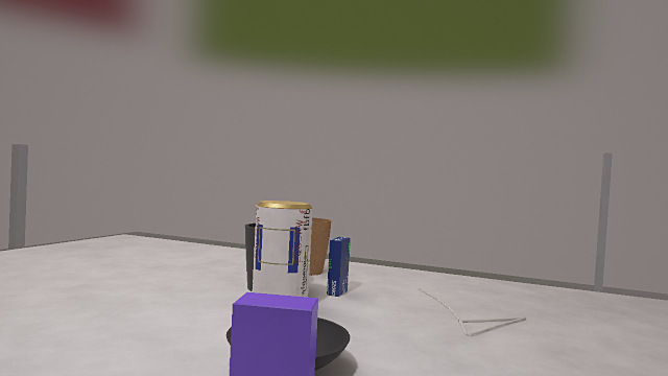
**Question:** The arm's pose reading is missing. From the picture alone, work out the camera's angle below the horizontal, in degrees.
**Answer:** 2°.

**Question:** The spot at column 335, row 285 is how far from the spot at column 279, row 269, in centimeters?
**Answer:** 11.0 centimetres.

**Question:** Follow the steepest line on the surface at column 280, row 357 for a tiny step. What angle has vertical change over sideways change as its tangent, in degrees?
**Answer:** 90°.

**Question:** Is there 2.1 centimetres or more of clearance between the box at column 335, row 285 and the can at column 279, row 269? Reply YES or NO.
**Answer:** YES.

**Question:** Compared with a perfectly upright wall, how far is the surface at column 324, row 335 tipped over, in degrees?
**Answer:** 42°.

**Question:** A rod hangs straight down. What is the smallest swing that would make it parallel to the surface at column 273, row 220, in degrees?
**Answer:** 0°.

